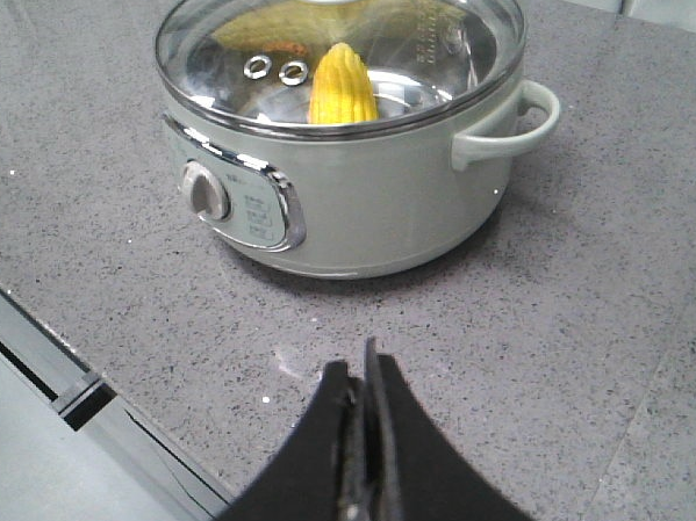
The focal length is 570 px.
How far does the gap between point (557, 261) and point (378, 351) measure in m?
0.147

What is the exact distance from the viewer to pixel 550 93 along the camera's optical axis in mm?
333

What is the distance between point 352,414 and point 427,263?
327 mm

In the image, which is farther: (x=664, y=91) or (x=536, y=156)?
(x=664, y=91)

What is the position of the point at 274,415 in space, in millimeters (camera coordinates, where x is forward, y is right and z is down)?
(343, -43, 92)

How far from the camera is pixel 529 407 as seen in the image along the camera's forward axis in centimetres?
33.6

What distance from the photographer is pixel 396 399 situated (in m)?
0.095

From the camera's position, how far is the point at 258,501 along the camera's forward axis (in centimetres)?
6.9

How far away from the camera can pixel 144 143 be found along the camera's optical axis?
0.538 metres

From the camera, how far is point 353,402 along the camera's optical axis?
0.096 meters

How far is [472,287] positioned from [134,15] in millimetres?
584

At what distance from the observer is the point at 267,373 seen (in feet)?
1.189

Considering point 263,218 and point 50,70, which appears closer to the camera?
point 263,218

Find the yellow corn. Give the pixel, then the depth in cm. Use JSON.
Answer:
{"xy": [339, 87], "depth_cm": 40.8}

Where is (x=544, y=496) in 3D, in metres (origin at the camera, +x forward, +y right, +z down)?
(0.303, 0.102, 0.123)

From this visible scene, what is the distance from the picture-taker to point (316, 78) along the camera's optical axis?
429mm

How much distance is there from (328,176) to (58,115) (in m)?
0.401

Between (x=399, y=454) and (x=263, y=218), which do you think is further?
(x=263, y=218)
